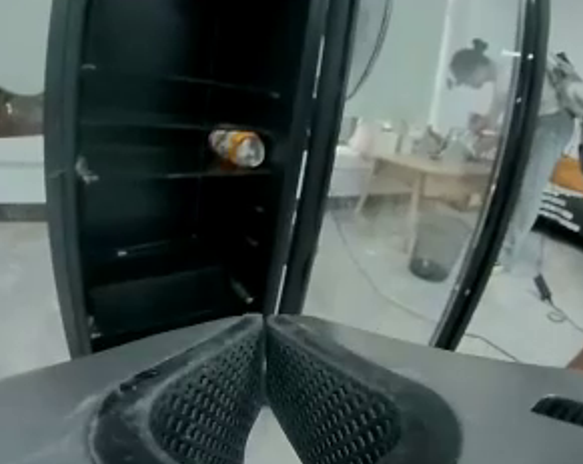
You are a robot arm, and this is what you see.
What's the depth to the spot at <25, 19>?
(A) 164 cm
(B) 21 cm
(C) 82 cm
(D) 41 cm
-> C
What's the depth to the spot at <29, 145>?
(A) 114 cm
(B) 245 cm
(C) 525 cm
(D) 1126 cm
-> A
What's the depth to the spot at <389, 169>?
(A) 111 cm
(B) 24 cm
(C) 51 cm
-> C
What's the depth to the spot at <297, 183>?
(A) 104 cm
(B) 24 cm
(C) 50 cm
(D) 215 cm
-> C
